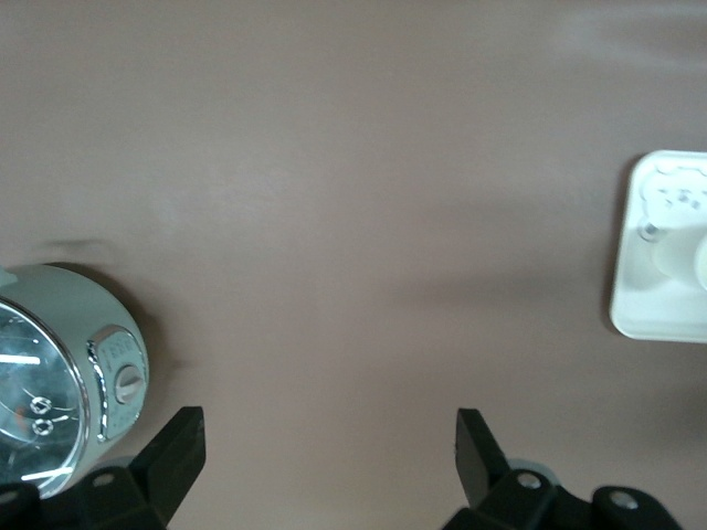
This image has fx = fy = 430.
Range to pixel (391, 239), in centimeters? Reply in plain English. I'd estimate 51.5 cm.
Does pixel (341, 263) fall at a range of less than 35 cm from the camera? nope
How far is pixel (498, 170) away from pixel (391, 239), in centimeters? Reply in plain English. Estimated: 14.8 cm.
What's the distance from my viewpoint to pixel (310, 81), in centimeters? Reply in plain English. It's roughly 49.0 cm from the lens.
How far off is pixel (310, 81) from pixel (612, 501), in centimeters? Reply in plain English. 49.0 cm
How far is pixel (397, 31) from me, looking through this camera, in centimeters? Reply in plain English. It's 48.0 cm away.
Work out whether pixel (612, 501) or pixel (498, 170) is the more distant one. Reply in plain English. I'd go with pixel (498, 170).
Estimate depth: pixel (113, 293). (in centimeters) Reply in plain English. Around 53.2 cm.
